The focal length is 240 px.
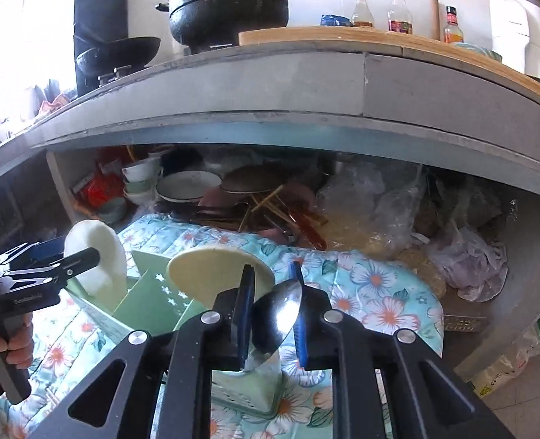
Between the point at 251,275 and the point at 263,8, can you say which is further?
the point at 263,8

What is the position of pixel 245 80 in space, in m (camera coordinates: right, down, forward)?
(-0.023, -0.131, 0.200)

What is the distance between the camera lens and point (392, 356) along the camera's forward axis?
0.199ft

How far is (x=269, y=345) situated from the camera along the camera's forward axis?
91 mm

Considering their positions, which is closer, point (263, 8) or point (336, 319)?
point (336, 319)

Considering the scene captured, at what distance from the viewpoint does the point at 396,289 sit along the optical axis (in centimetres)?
28.9

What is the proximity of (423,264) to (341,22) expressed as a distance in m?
0.657

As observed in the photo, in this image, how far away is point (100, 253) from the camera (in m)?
0.193

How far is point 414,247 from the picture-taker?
1.449ft

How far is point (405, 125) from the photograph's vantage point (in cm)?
16.9

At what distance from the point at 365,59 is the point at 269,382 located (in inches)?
10.36

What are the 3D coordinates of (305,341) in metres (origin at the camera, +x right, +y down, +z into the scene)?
(0.012, 0.041, 0.073)

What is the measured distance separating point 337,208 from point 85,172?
91.5cm

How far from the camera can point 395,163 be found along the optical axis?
415mm

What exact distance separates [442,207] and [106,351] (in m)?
0.688

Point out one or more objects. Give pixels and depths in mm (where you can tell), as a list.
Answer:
- pale round spoon (217,272): 130 mm
- metal spoon (276,314)

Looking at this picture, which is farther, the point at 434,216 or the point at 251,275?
the point at 434,216

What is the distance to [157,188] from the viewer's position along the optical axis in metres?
0.660
